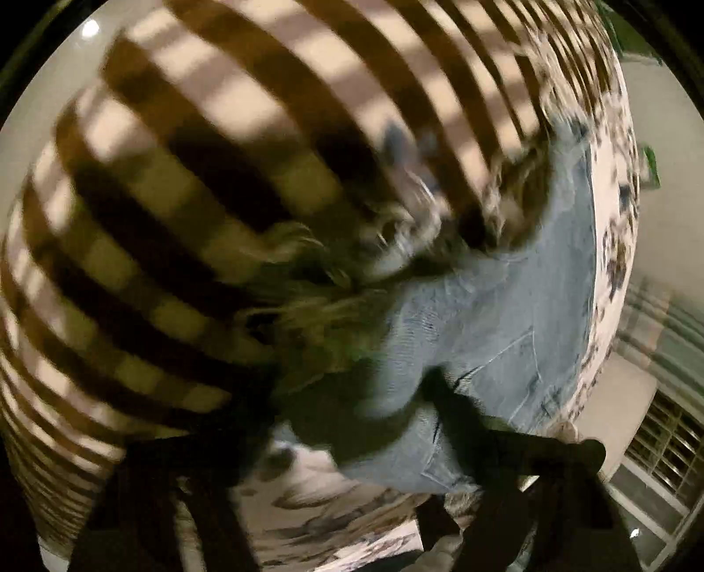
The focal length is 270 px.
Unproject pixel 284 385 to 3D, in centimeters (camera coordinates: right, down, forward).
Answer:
(-2.4, 2.9, 8.6)

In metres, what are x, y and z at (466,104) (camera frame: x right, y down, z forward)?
(0.043, -0.074, 0.077)

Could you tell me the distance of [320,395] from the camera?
0.085 meters

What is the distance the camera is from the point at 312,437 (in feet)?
0.290

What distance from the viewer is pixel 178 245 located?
0.199ft

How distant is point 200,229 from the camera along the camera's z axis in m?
0.062

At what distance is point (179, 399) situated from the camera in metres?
0.077

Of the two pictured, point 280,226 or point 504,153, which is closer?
point 280,226

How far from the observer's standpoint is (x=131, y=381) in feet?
0.217

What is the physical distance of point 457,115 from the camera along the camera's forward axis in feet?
0.254

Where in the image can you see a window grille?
(660, 440)

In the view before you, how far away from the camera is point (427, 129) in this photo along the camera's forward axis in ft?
0.248

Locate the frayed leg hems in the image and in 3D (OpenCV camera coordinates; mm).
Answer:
[352,273], at (-1, -8, 85)

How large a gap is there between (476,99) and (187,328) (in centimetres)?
13.3

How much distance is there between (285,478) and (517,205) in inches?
7.16

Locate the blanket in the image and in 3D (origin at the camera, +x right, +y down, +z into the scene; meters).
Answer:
(198, 154), at (-0.040, -0.037, 0.053)

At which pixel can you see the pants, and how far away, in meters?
(519, 317), 0.134 meters

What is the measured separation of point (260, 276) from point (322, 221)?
0.024m

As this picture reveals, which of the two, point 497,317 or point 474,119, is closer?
point 474,119

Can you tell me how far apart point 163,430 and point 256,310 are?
6.9 centimetres
